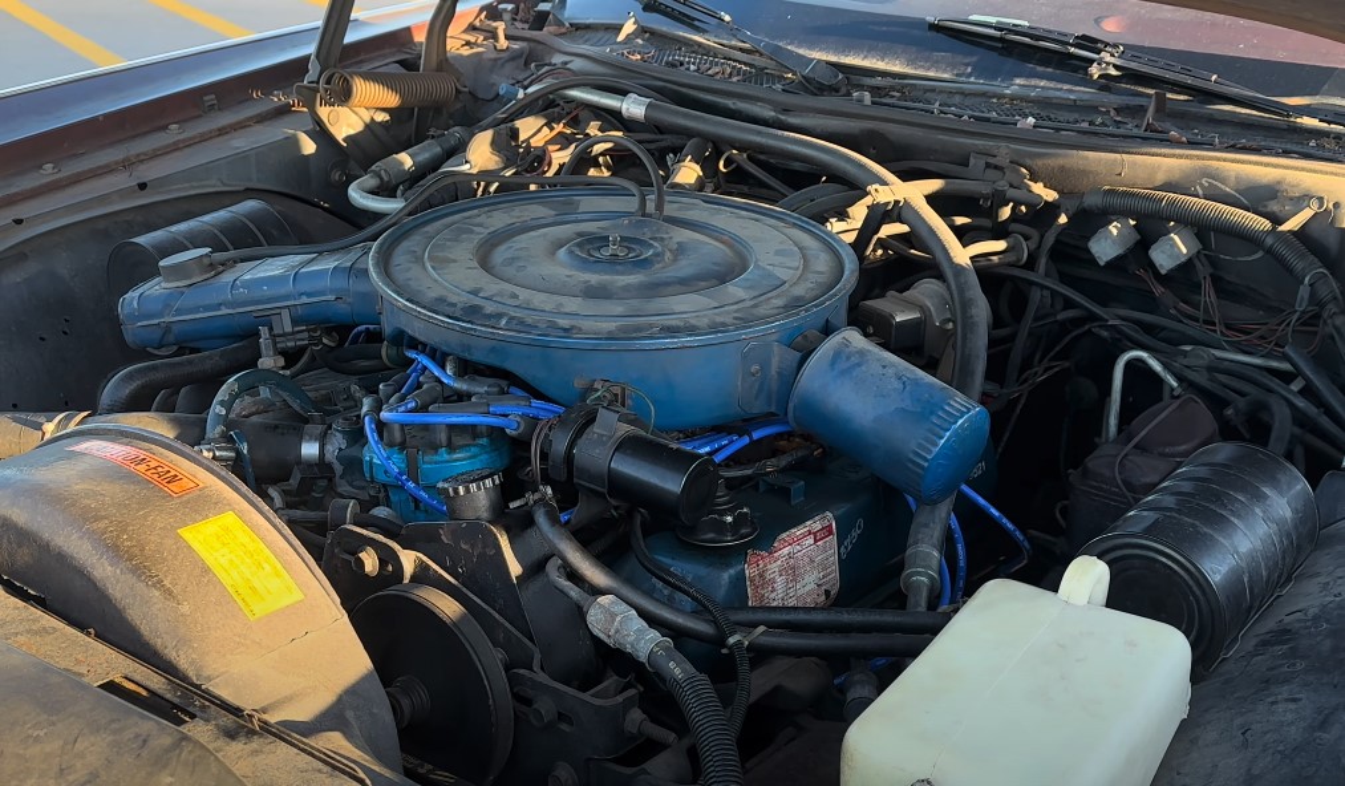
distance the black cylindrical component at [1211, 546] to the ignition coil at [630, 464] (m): 0.44
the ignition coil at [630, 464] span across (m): 0.06
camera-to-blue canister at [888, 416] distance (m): 1.43
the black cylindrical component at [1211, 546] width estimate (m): 0.12
